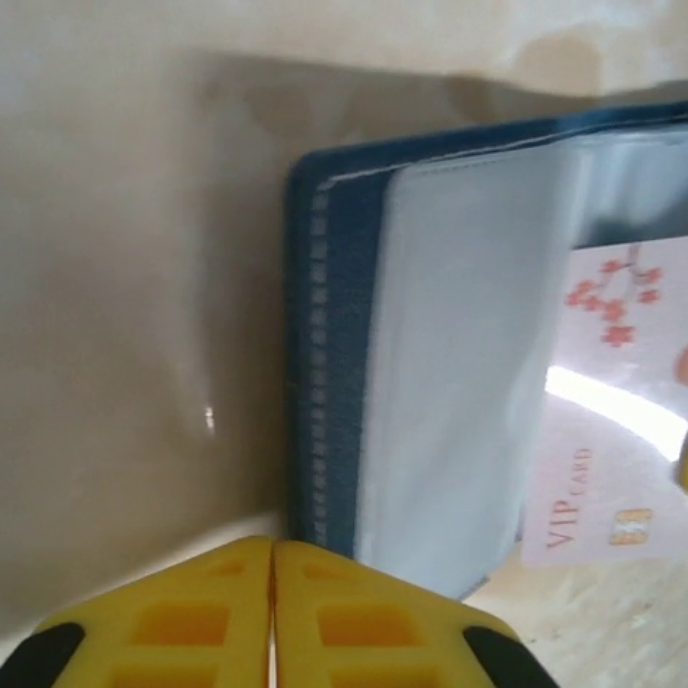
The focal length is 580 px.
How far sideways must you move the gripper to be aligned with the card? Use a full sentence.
The off-center distance of the card from the gripper centerline is 81 millimetres right.
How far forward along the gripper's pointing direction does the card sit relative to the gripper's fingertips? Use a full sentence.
The axial distance from the jaws to the card is 41 millimetres.
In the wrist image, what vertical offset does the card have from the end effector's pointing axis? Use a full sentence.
In the end effector's frame, the card's up/down displacement from the approach line is 15 millimetres up.
